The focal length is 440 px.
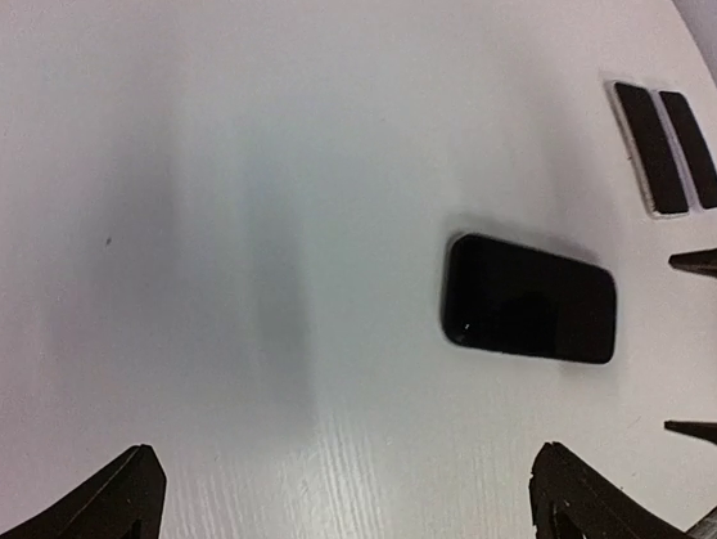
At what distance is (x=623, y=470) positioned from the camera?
0.973ft

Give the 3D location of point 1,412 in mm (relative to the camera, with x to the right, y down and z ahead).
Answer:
(-220, 91, 199)

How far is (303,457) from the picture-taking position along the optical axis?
24.3cm

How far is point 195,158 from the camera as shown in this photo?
0.263 metres

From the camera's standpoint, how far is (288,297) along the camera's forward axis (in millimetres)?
261

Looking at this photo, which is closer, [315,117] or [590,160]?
[315,117]

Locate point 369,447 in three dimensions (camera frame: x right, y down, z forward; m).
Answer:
(0.007, 0.108, 0.254)

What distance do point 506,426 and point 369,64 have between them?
28.2 cm

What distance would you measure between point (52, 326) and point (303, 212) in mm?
176

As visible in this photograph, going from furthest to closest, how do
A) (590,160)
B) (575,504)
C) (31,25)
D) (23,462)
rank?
(590,160)
(31,25)
(23,462)
(575,504)

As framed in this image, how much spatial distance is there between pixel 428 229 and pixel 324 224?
0.071 metres

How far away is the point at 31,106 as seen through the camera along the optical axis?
24.0 cm

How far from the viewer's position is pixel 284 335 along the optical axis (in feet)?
0.839

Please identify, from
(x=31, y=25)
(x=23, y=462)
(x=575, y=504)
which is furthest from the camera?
(x=31, y=25)

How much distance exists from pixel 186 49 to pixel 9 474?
317mm

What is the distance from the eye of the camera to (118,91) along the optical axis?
25.9 cm

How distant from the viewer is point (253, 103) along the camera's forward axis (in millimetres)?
281

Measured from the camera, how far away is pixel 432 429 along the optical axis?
266 millimetres

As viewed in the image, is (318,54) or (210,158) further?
(318,54)

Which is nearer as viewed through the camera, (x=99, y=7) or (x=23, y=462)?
(x=23, y=462)

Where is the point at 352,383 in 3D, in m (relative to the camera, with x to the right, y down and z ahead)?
(-0.003, 0.069, 0.260)

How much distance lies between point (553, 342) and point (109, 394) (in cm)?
29.3

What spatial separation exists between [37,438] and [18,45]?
294mm
